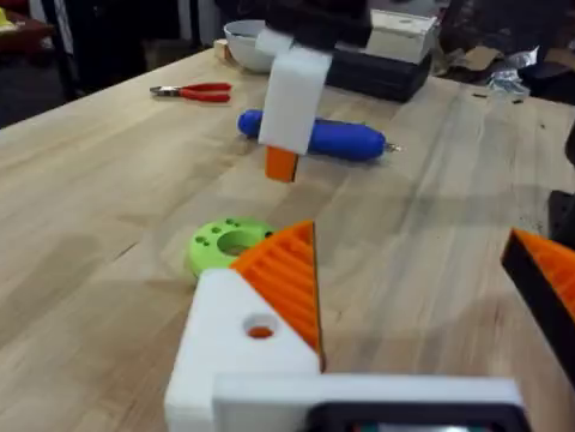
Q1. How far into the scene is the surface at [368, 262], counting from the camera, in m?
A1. 0.42 m.

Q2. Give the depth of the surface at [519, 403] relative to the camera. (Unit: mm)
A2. 97 mm.

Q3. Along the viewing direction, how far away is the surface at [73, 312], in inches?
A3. 14 in.

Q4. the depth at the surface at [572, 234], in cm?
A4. 43 cm.

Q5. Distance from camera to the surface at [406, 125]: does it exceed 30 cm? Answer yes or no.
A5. Yes.

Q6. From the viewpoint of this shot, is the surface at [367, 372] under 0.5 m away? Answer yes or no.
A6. Yes.

